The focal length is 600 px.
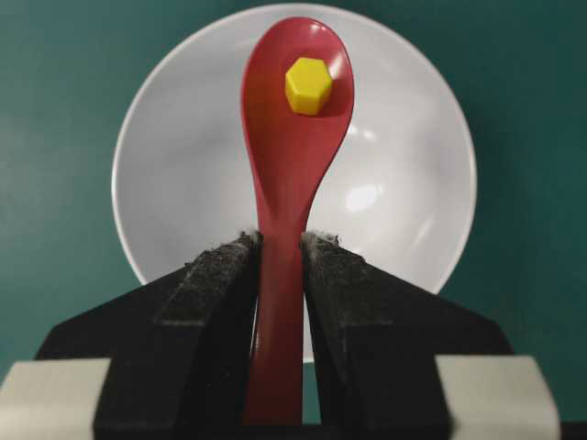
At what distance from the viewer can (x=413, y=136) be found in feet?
0.913

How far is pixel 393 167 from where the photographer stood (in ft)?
0.966

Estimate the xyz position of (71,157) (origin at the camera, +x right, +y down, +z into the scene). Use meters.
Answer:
(-0.121, -0.040, 0.332)

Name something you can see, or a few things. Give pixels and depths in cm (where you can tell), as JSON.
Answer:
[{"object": "bowl", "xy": [184, 184], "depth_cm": 29.3}, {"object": "spoon", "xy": [294, 155]}, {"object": "block", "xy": [307, 85]}]

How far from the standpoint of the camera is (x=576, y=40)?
32.8 centimetres

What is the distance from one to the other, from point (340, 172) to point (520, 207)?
0.100m

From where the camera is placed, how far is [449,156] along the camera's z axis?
260mm

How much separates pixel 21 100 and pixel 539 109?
0.947ft

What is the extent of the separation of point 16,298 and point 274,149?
214 mm

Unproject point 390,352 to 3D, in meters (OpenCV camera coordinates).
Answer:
(0.014, 0.017, 0.082)

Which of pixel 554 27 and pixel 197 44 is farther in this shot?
pixel 554 27

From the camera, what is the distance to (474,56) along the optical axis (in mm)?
328

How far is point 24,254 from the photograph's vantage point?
1.074 ft

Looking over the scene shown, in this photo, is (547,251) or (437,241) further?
(547,251)

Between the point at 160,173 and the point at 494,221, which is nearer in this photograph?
the point at 160,173

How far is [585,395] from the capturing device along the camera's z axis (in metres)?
0.308

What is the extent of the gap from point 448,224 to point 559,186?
9.8cm

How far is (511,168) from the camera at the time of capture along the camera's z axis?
32.2 cm
